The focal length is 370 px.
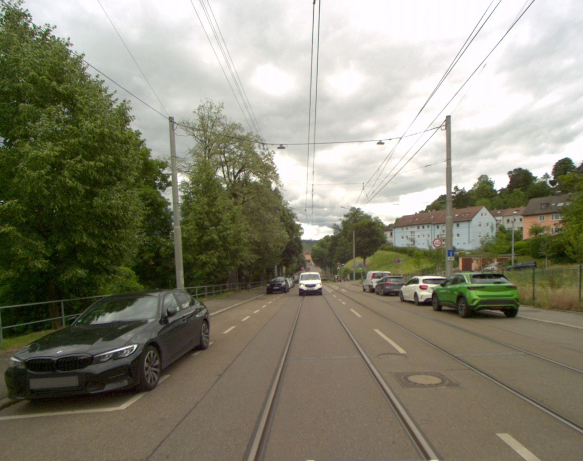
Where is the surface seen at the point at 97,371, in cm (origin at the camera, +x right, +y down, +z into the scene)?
(-248, 181, 467)

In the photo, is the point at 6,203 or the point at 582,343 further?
the point at 6,203

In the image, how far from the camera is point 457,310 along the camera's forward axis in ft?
39.3

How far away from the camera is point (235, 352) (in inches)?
318

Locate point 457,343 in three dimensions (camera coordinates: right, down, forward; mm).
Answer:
(3934, 2650, 8173)

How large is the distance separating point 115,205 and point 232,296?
63.8 feet

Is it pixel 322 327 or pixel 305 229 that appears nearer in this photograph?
pixel 322 327

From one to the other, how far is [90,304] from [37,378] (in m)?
9.29

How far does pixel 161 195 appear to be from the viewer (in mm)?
27812

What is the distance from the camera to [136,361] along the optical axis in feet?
16.3

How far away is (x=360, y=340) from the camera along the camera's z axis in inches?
352

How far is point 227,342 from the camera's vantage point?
959 cm

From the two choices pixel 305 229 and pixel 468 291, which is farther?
pixel 305 229

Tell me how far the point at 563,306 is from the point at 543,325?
314cm

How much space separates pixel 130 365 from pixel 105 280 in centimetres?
627

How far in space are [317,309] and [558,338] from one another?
10315mm

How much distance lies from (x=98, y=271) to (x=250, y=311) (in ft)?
27.9

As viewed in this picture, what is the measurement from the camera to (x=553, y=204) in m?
77.6

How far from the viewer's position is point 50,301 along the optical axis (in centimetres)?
1107

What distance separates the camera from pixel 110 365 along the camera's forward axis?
4.80 metres

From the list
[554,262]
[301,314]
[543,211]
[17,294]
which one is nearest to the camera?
[17,294]

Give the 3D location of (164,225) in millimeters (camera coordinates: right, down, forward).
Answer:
(-8461, -215, 25418)

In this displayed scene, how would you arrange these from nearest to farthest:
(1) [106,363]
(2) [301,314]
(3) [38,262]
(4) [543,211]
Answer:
1. (1) [106,363]
2. (3) [38,262]
3. (2) [301,314]
4. (4) [543,211]
